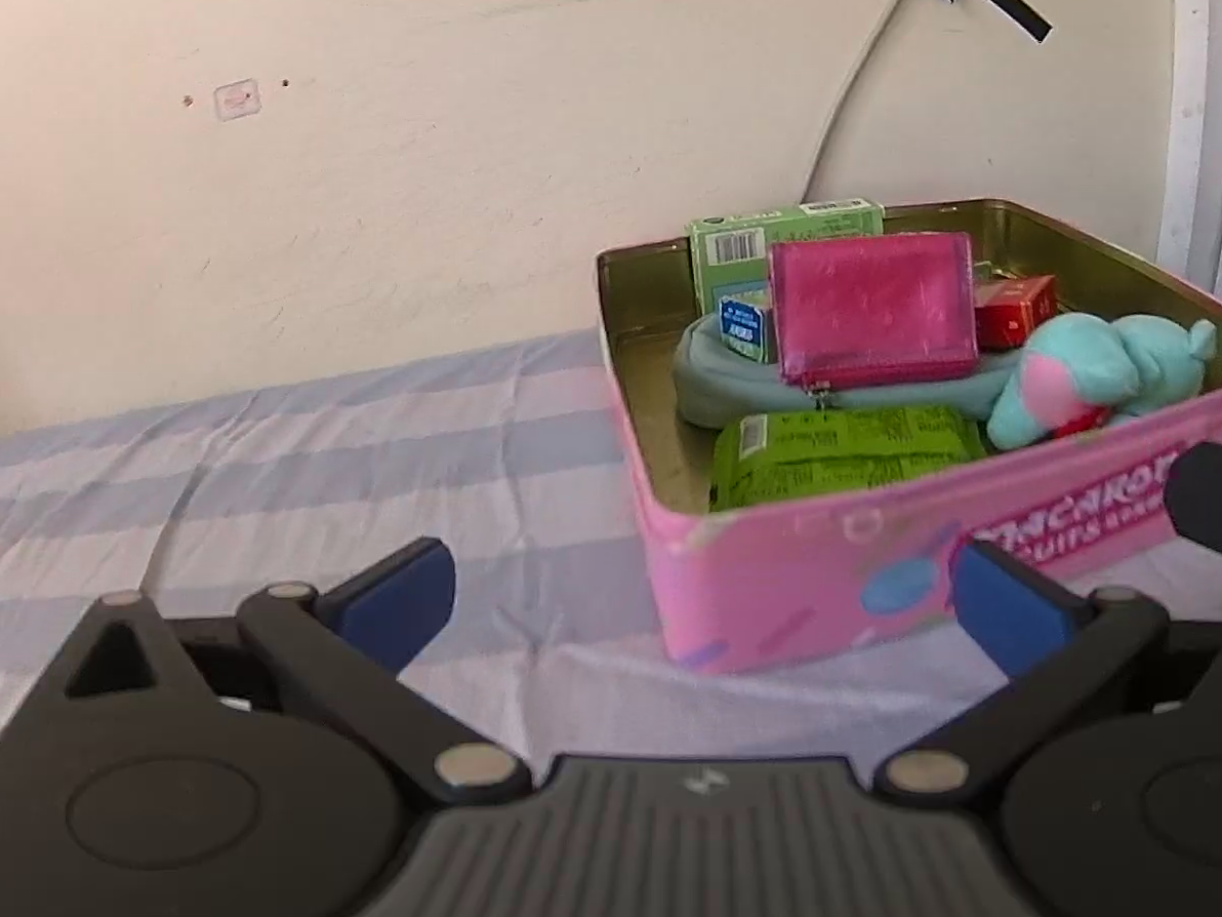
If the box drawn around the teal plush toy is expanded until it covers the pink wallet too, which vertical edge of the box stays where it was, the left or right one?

right

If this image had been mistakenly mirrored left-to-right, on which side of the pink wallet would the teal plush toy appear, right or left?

left

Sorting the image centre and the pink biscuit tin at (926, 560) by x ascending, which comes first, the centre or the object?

the centre

